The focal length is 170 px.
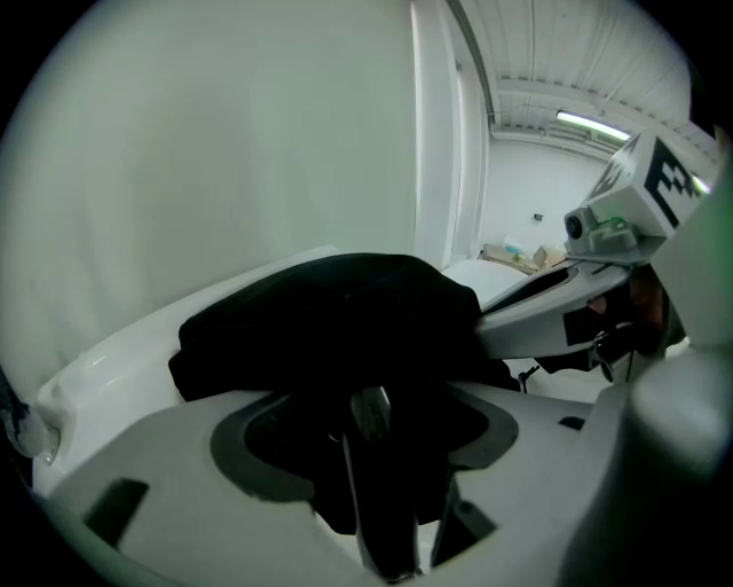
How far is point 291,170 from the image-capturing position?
1.076 feet

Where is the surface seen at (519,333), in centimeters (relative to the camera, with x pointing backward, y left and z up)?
(-7.0, -7.9, -2.1)

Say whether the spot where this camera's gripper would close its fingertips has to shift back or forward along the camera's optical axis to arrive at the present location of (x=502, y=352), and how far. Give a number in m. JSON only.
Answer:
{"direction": "back", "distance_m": 0.026}

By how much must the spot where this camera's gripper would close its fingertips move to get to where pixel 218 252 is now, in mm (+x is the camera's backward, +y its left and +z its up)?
(-153, 282, 127)

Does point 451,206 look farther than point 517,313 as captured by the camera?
Yes

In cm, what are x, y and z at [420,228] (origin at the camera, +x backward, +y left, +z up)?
(-96.8, -33.0, 37.6)

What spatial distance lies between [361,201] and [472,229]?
1678 millimetres

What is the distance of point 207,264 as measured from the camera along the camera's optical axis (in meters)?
0.25

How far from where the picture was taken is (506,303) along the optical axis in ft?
0.34

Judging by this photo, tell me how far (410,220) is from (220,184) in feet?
2.86

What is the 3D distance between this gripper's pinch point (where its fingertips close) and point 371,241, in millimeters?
600

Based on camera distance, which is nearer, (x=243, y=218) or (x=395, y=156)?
(x=243, y=218)

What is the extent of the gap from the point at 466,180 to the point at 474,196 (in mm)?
189

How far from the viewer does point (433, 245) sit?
0.98m

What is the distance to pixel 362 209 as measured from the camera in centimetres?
56.2

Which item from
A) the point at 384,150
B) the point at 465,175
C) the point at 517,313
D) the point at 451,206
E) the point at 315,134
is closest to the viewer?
the point at 517,313

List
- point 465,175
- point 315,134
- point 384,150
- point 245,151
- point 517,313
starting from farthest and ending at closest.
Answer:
point 465,175 > point 384,150 > point 315,134 > point 245,151 > point 517,313

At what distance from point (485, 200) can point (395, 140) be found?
2474 millimetres

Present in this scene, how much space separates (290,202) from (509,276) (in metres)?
1.26

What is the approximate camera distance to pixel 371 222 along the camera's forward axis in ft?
2.05

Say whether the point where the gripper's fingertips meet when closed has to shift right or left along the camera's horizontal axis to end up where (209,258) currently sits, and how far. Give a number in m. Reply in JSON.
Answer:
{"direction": "left", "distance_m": 0.293}

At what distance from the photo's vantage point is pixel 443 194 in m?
0.82

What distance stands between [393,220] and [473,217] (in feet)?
4.71

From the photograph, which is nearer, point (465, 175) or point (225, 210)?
point (225, 210)

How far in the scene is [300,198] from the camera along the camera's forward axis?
1.220 feet

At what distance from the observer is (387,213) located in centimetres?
69.7

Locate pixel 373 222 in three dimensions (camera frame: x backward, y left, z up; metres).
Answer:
(-0.636, -0.033, 0.265)
